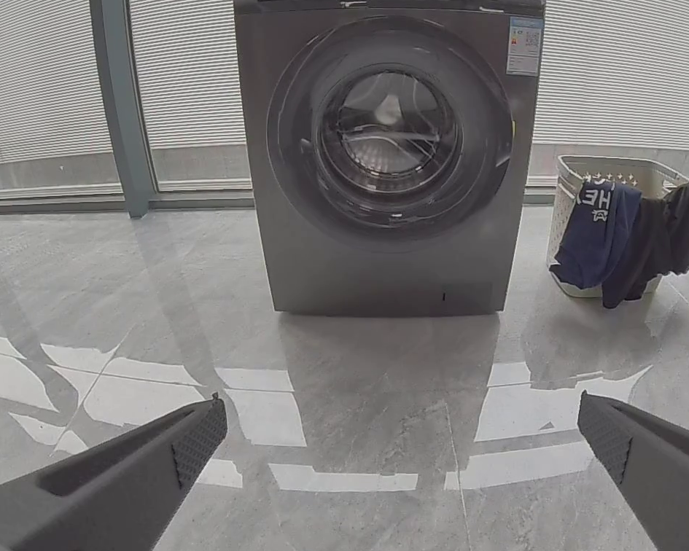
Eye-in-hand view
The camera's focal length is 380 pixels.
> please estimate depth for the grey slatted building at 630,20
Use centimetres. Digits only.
107.0
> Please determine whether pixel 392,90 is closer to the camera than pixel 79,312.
Yes.
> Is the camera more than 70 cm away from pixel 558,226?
Yes.
